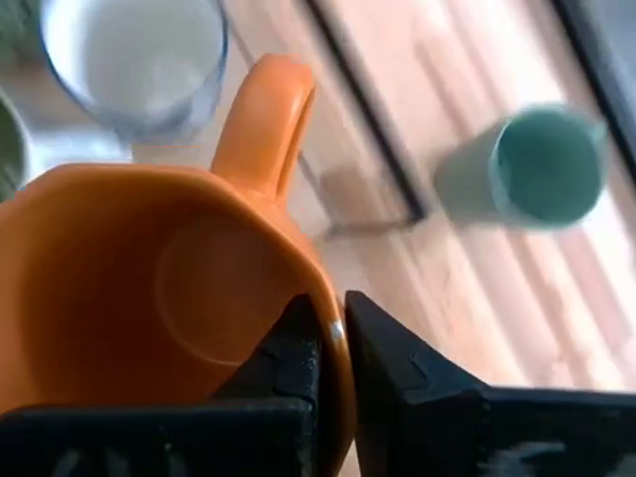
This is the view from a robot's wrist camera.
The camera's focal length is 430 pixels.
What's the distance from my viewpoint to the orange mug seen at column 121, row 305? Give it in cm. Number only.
12.9
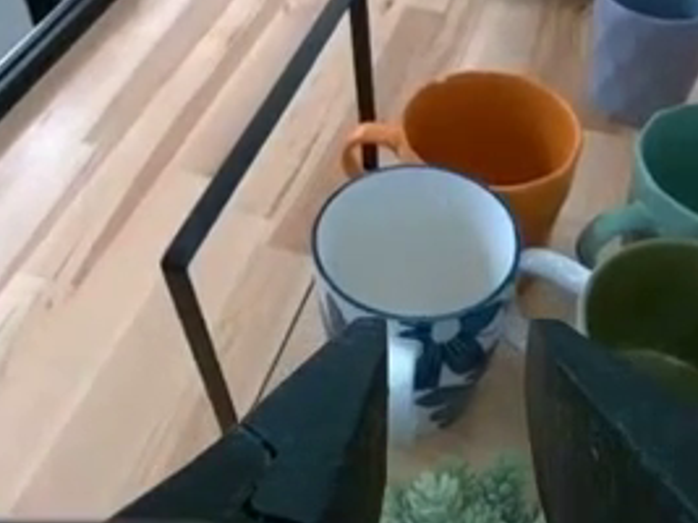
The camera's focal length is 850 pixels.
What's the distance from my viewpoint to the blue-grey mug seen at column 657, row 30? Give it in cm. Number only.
53.5
